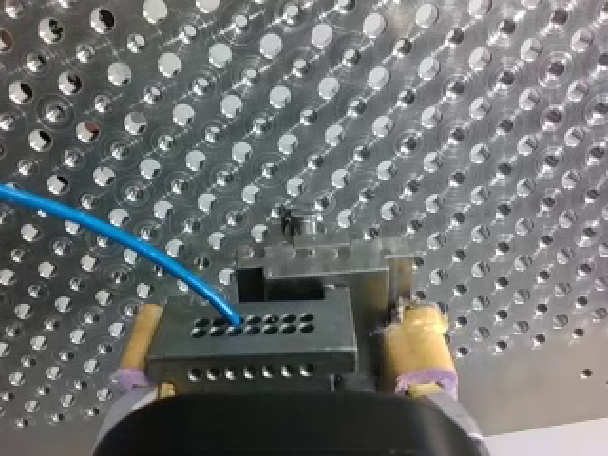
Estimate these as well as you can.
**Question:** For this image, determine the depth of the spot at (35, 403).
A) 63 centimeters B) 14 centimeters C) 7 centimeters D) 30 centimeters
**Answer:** D) 30 centimeters

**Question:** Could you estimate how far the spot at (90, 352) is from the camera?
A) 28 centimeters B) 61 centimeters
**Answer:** A) 28 centimeters

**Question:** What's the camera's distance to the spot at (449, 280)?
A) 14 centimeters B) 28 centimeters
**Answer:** B) 28 centimeters

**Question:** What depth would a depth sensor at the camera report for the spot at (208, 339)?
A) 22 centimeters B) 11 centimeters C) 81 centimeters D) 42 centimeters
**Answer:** B) 11 centimeters

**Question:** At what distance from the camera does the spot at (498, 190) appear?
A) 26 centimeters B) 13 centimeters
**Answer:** A) 26 centimeters

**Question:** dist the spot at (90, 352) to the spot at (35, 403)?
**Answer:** 5 centimeters.

